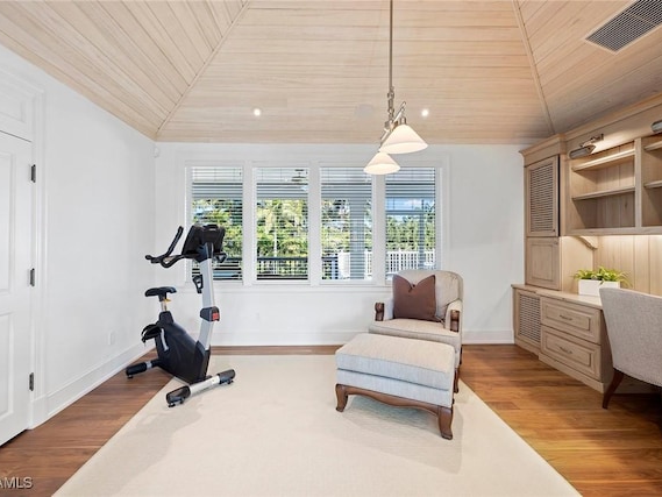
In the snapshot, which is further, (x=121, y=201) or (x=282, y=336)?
(x=282, y=336)

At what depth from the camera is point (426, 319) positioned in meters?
3.29

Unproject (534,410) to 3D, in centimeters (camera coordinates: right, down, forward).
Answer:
(164, 130, 255)

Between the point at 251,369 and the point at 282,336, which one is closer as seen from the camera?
the point at 251,369

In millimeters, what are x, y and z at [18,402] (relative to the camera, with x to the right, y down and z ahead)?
(-2224, 1091, 2168)

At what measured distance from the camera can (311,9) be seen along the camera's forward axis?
8.67ft

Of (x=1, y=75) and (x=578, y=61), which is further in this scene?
(x=578, y=61)

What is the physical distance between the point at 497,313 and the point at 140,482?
4205mm

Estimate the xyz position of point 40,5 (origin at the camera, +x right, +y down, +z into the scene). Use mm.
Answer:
(-1866, -1558, 1960)

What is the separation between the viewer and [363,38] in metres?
2.89

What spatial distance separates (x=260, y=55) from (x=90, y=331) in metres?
3.09

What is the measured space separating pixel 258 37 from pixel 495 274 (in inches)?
156

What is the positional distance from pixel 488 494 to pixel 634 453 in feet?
3.86

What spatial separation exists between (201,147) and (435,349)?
3774mm

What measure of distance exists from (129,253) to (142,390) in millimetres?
1543

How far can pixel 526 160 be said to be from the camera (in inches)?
165

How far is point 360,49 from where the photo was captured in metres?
2.99

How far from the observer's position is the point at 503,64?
3.18m

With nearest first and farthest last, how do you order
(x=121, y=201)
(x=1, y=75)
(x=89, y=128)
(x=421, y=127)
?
(x=1, y=75)
(x=89, y=128)
(x=121, y=201)
(x=421, y=127)

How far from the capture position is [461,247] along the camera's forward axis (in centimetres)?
428

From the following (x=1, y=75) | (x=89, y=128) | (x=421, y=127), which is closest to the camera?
(x=1, y=75)

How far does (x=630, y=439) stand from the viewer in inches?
86.3

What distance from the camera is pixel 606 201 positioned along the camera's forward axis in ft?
11.4
